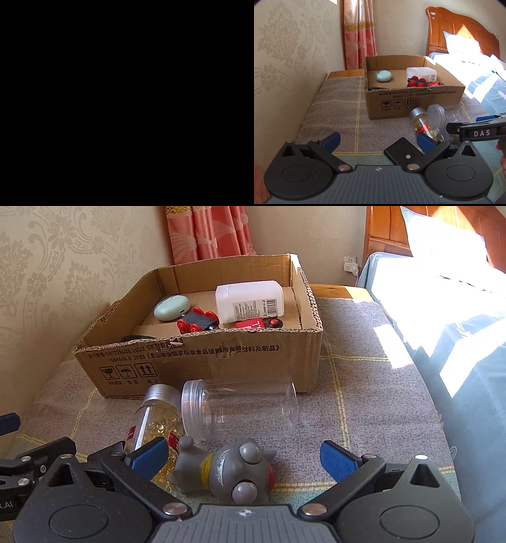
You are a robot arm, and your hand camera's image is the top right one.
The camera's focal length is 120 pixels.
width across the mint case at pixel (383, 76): 2 in
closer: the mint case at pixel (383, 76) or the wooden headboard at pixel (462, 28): the mint case
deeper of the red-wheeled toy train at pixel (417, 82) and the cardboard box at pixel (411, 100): the red-wheeled toy train
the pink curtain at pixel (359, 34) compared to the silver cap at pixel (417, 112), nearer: the silver cap
